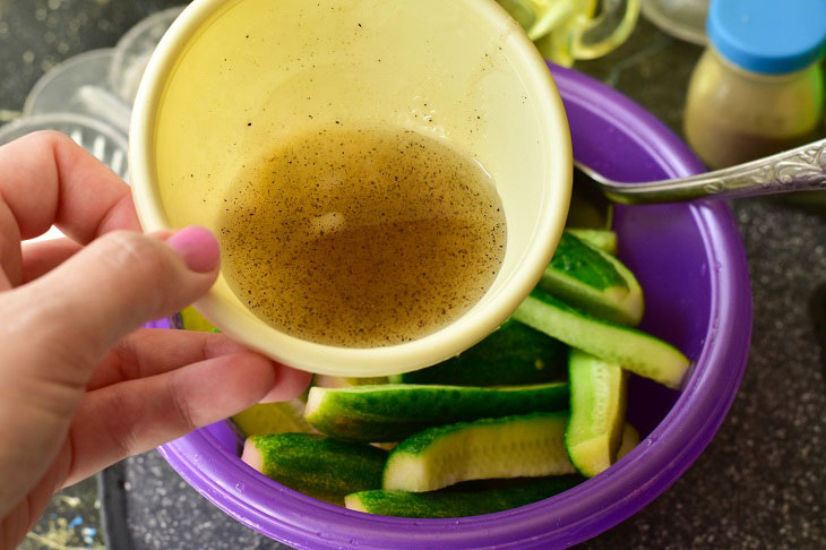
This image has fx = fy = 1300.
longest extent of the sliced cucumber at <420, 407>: 8.1 cm
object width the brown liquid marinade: 6.5 cm
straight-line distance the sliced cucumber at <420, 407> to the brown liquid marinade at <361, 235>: 5.6 cm
